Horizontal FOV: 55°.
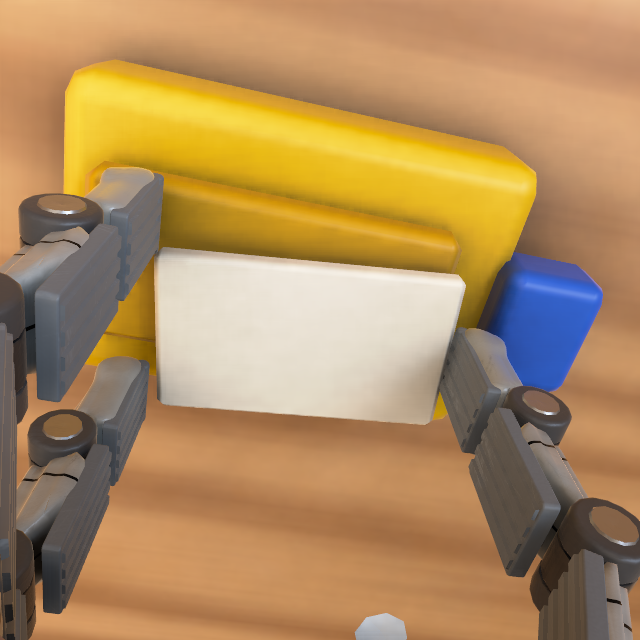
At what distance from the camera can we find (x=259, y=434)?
243 millimetres

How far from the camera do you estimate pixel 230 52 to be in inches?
6.90

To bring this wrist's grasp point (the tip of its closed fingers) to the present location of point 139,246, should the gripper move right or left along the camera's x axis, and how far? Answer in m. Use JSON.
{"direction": "left", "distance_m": 0.036}

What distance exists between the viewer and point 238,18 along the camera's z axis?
0.171 m

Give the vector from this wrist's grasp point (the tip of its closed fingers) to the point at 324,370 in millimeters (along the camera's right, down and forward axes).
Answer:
(5, 2, 14)

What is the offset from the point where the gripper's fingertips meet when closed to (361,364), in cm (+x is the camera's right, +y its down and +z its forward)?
(1.6, 0.1, 1.3)

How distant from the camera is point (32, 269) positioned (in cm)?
9.4

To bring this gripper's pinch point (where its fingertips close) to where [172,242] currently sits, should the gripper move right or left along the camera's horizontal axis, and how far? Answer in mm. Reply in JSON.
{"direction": "left", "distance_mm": 34}

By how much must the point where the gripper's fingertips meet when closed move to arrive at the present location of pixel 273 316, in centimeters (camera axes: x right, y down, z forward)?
(-0.8, -1.2, 0.5)

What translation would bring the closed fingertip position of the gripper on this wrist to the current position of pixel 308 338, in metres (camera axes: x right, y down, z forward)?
(0.001, -0.007, 0.009)

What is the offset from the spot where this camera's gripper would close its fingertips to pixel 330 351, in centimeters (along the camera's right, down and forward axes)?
(0.7, -0.3, 1.1)

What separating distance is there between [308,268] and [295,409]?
0.044 metres

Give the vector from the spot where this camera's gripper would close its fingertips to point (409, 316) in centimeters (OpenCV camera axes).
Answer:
(2.8, -1.2, 0.6)

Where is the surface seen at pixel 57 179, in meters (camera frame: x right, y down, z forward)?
(-0.083, -0.044, 0.192)

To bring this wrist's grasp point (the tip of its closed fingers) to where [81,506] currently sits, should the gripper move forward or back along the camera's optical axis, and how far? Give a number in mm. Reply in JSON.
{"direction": "back", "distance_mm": 30}

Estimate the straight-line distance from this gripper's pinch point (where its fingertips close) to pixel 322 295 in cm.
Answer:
1.9

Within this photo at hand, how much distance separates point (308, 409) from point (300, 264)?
4.4 cm

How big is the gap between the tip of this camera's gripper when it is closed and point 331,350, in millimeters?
13

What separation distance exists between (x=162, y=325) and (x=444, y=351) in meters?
0.076

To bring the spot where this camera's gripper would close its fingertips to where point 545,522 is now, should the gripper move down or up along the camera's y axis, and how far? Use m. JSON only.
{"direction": "down", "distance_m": 0.026}
